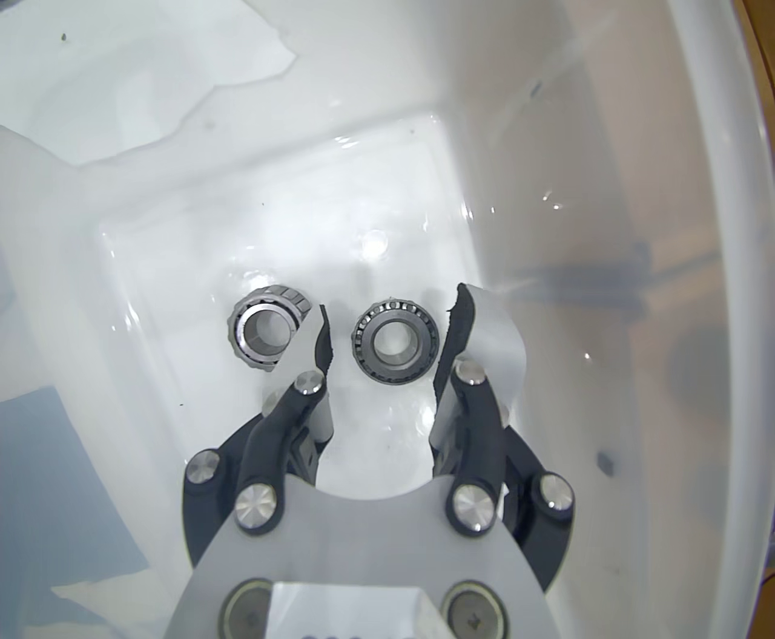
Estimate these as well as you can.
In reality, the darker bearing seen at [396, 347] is 0.039 m wide.
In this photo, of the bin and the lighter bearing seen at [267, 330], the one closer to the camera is the bin.
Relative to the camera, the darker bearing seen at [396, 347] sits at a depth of 0.132 m.
